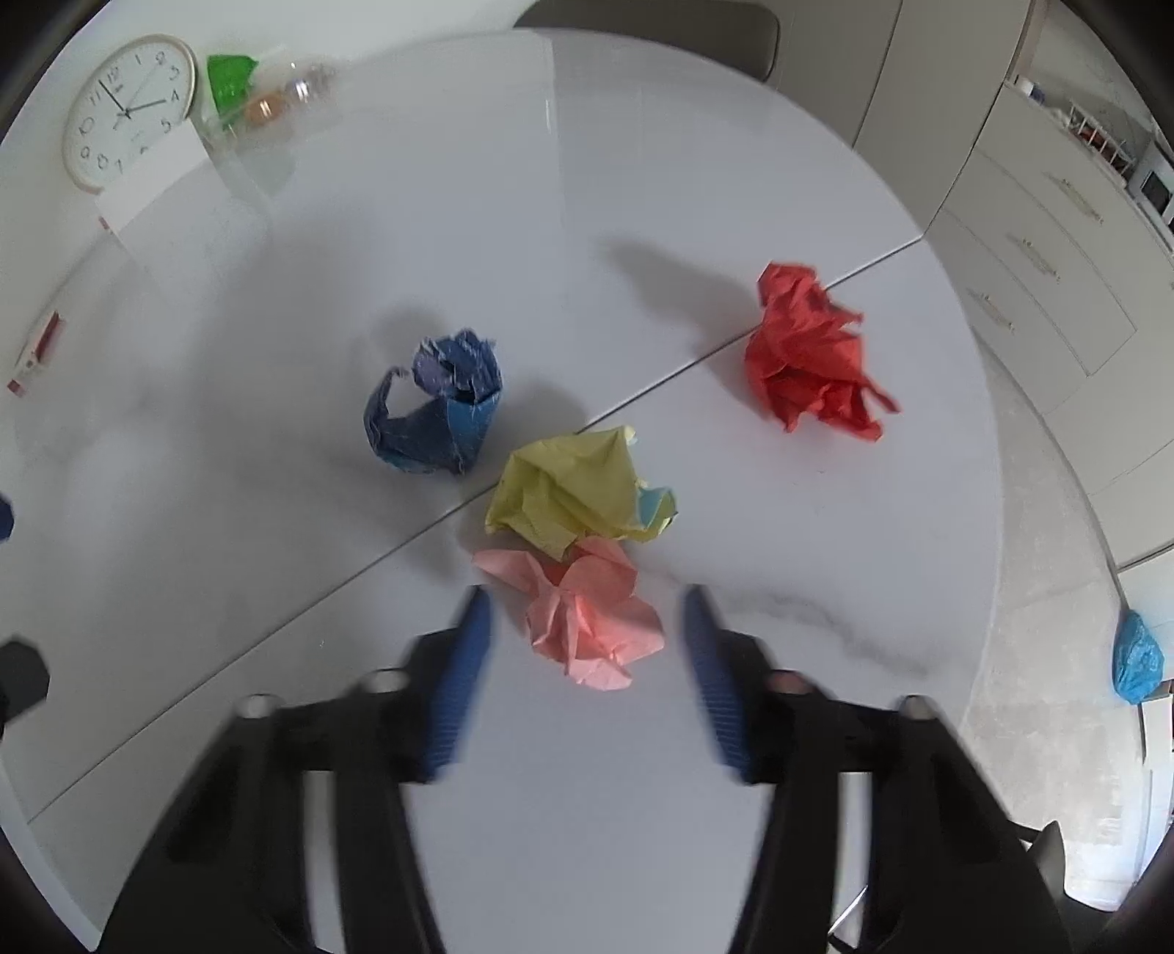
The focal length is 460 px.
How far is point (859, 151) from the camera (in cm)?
110.6
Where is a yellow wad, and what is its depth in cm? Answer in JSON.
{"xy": [579, 494], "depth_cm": 13.0}
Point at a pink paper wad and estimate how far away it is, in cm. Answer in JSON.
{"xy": [588, 619], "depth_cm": 11.4}
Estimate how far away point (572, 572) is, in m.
0.123
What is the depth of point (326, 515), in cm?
15.1
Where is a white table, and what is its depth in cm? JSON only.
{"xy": [697, 832], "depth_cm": 11.2}
